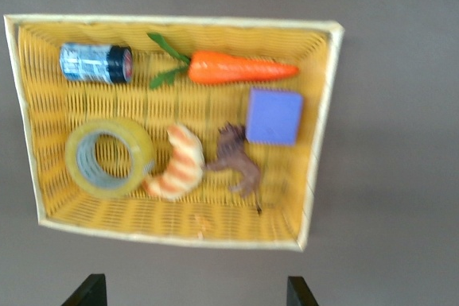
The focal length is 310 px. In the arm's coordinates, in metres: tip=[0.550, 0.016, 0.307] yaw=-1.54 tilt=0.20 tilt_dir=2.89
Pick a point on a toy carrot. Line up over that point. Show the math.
Toy carrot: at (208, 67)
Going straight down, the gripper lands at: (220, 153)
Gap right in the image ~ -0.015 m
Gap up in the image ~ 0.115 m
Image right, in the arm's axes = (cos(yaw), sin(yaw)) = (cos(-1.54), sin(-1.54)) = (0.031, -1.000)
Image up, in the arm's axes = (-sin(yaw), cos(yaw)) = (1.000, 0.031)
Move = gap right * image right + gap up * image up = -0.015 * (0.031, -1.000) + 0.115 * (1.000, 0.031) = (0.115, 0.019) m
Goal = tip + move = (0.550, 0.016) + (0.115, 0.019) = (0.665, 0.035) m
Distance to move = sqrt(0.115**2 + 0.019**2) = 0.117 m
Already lined up (within 0.02 m)? 0.117 >= 0.02, so no
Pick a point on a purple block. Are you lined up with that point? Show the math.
Purple block: at (275, 110)
Going straight down, the gripper lands at: (220, 153)
Gap right in the image ~ 0.069 m
Gap up in the image ~ 0.062 m
Image right, in the arm's axes = (cos(yaw), sin(yaw)) = (cos(-1.54), sin(-1.54)) = (0.031, -1.000)
Image up, in the arm's axes = (-sin(yaw), cos(yaw)) = (1.000, 0.031)
Move = gap right * image right + gap up * image up = 0.069 * (0.031, -1.000) + 0.062 * (1.000, 0.031) = (0.064, -0.067) m
Goal = tip + move = (0.550, 0.016) + (0.064, -0.067) = (0.614, -0.051) m
Distance to move = sqrt(0.064**2 + (-0.067)**2) = 0.093 m
Lined up (within 0.02 m)? 0.093 >= 0.02, so no
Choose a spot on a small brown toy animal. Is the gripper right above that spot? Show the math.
Small brown toy animal: at (231, 154)
Going straight down, the gripper lands at: (220, 153)
Gap right in the image ~ 0.014 m
Gap up in the image ~ 0.000 m
Image right, in the arm's axes = (cos(yaw), sin(yaw)) = (cos(-1.54), sin(-1.54)) = (0.031, -1.000)
Image up, in the arm's axes = (-sin(yaw), cos(yaw)) = (1.000, 0.031)
Move = gap right * image right + gap up * image up = 0.014 * (0.031, -1.000) + 0.000 * (1.000, 0.031) = (0.000, -0.014) m
Goal = tip + move = (0.550, 0.016) + (0.000, -0.014) = (0.550, 0.002) m
Distance to move = sqrt(0.000**2 + (-0.014)**2) = 0.014 m
Lined up (within 0.02 m)? 0.014 < 0.02, so yes
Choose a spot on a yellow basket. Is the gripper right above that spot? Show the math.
Yellow basket: at (211, 217)
Going straight down, the gripper lands at: (220, 153)
Gap right in the image ~ -0.015 m
Gap up in the image ~ -0.101 m
Image right, in the arm's axes = (cos(yaw), sin(yaw)) = (cos(-1.54), sin(-1.54)) = (0.031, -1.000)
Image up, in the arm's axes = (-sin(yaw), cos(yaw)) = (1.000, 0.031)
Move = gap right * image right + gap up * image up = -0.015 * (0.031, -1.000) + (-0.101) * (1.000, 0.031) = (-0.101, 0.012) m
Goal = tip + move = (0.550, 0.016) + (-0.101, 0.012) = (0.449, 0.028) m
Distance to move = sqrt((-0.101)**2 + 0.012**2) = 0.102 m
Lined up (within 0.02 m)? 0.102 >= 0.02, so no
